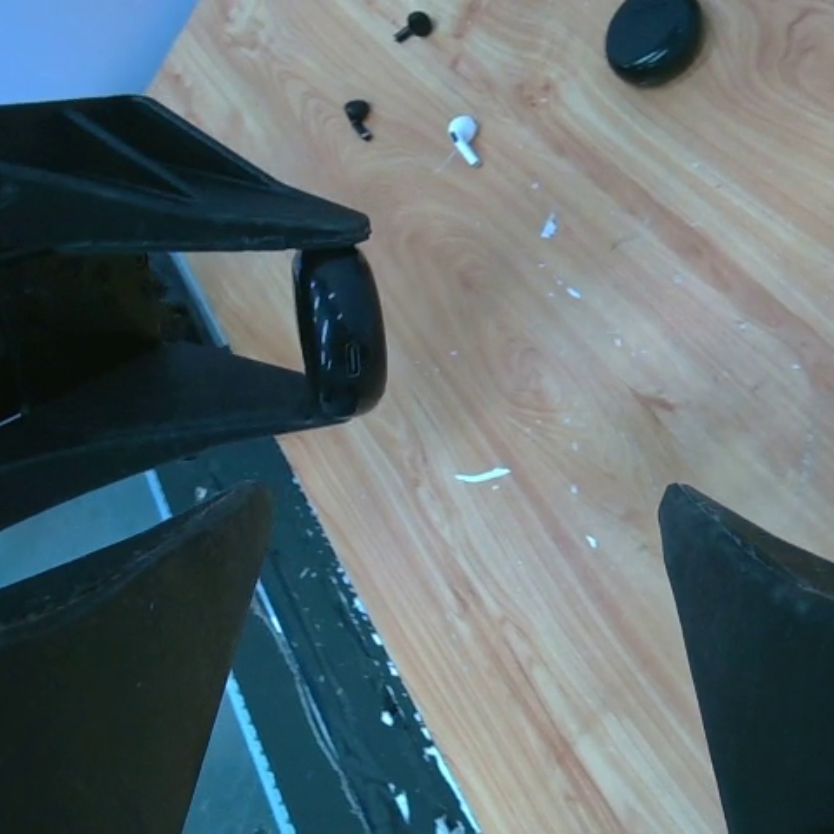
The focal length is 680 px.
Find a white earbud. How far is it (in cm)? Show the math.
Pixel: (461, 139)
Opposite edges: (461, 115), (466, 162)
Apparent span = sqrt((466 - 461)^2 + (162 - 115)^2) = 47 px
True span ≈ 2.8 cm
Depth = focal length * true span / apparent span = 680 * 2.8 / 47 = 40.5 cm
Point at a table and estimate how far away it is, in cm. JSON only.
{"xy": [775, 313], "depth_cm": 29.1}
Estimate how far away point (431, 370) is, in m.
0.392
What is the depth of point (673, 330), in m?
0.315
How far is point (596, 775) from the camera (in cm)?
30.1
